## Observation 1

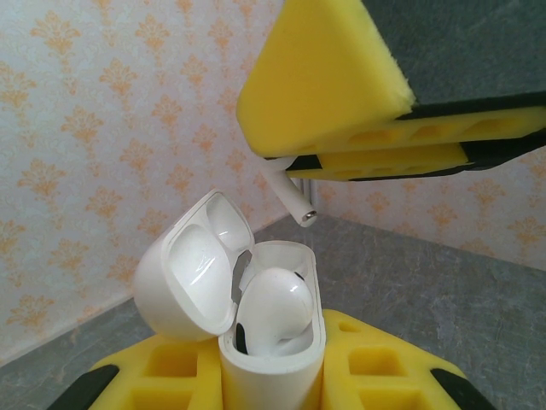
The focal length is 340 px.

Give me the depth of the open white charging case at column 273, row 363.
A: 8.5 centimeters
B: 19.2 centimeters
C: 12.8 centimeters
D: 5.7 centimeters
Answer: D: 5.7 centimeters
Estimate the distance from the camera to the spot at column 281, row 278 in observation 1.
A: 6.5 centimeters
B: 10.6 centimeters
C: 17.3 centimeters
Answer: A: 6.5 centimeters
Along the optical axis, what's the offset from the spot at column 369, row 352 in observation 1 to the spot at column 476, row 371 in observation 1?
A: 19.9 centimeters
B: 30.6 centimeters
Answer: B: 30.6 centimeters
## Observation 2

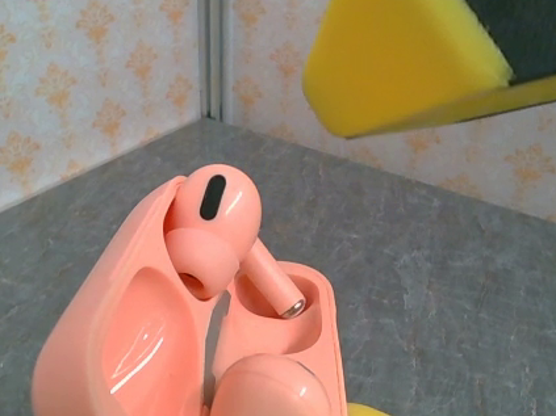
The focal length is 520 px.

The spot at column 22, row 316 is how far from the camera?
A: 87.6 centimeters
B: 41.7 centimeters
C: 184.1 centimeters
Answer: B: 41.7 centimeters
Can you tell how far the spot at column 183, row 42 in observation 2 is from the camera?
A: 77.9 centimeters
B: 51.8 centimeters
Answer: A: 77.9 centimeters
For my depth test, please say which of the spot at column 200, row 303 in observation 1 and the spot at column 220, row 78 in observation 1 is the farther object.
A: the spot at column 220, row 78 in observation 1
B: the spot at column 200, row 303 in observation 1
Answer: A: the spot at column 220, row 78 in observation 1
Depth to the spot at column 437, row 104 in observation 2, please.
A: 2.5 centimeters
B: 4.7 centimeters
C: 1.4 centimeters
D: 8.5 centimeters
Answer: D: 8.5 centimeters
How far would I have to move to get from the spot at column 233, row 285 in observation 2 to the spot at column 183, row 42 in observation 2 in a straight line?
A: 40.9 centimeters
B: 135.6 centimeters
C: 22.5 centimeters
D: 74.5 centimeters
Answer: D: 74.5 centimeters
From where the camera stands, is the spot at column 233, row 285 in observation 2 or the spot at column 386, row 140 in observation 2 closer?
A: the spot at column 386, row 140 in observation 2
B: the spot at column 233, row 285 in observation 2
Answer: B: the spot at column 233, row 285 in observation 2
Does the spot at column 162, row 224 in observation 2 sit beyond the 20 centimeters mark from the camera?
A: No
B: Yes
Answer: A: No
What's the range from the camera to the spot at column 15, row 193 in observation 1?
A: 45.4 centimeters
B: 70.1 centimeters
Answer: A: 45.4 centimeters
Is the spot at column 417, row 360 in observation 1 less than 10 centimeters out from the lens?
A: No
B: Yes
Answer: B: Yes
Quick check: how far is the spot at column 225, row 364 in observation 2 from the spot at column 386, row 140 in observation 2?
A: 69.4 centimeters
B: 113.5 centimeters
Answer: A: 69.4 centimeters
